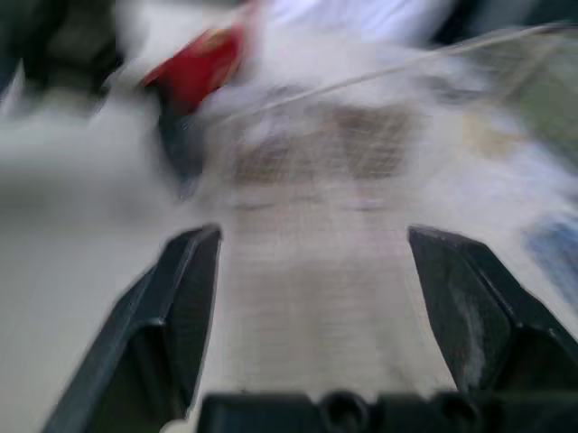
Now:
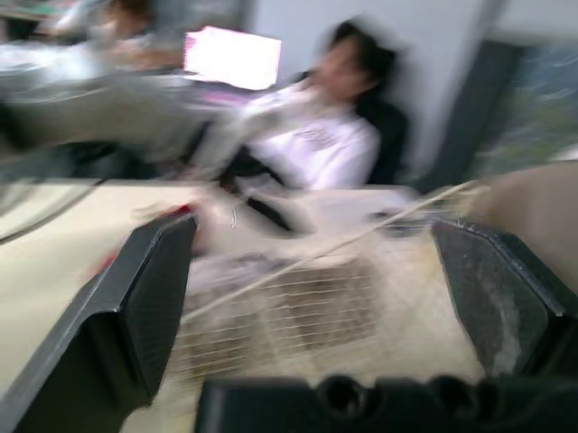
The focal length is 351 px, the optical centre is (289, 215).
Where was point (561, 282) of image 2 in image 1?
on the gripper
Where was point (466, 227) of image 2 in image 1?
on the gripper
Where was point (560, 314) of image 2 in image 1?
on the gripper
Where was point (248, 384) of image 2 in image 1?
on the gripper
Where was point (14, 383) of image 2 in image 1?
on the gripper
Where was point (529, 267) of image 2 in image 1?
on the gripper
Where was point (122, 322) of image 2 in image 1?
on the gripper
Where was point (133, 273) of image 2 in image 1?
on the gripper
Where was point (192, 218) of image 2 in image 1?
on the gripper
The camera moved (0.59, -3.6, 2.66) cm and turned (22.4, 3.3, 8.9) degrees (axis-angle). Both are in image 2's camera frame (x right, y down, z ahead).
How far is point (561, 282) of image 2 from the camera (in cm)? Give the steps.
In image 1: it moves with the camera, so can't triangulate
Depth by eye: about 6.5 cm
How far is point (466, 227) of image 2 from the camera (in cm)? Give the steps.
In image 1: it moves with the camera, so can't triangulate
Depth by eye: about 8.7 cm
